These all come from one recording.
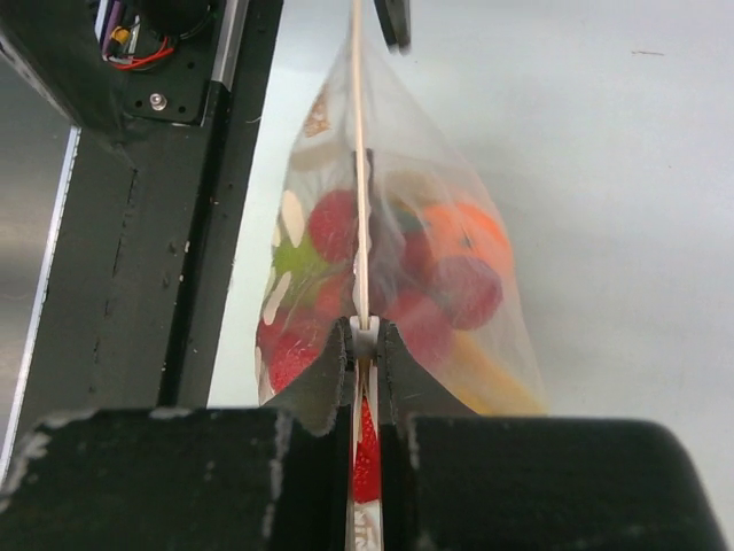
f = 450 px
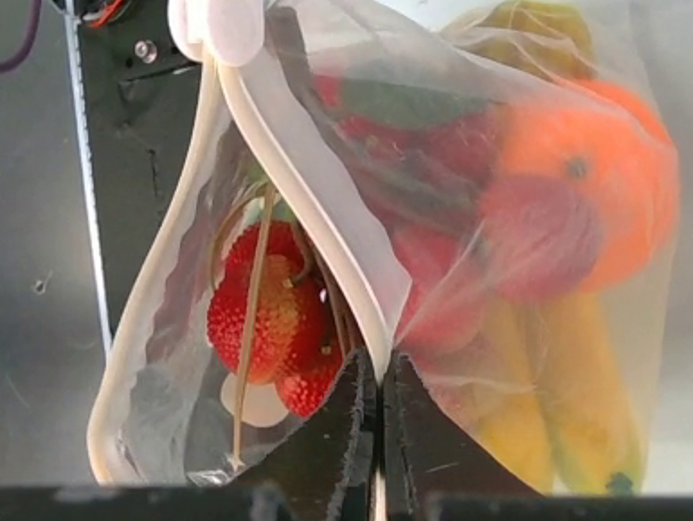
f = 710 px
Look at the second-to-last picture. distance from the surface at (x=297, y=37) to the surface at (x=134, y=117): 162 millimeters.
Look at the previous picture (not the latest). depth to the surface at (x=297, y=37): 398 millimeters.
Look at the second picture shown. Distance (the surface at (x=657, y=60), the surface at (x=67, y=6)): 400 millimeters.
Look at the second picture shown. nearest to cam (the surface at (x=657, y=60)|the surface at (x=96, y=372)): The surface at (x=657, y=60).
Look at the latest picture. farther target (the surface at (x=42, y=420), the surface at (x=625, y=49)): The surface at (x=42, y=420).
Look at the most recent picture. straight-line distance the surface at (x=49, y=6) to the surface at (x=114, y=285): 207 millimeters.
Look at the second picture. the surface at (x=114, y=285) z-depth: 503 millimeters.
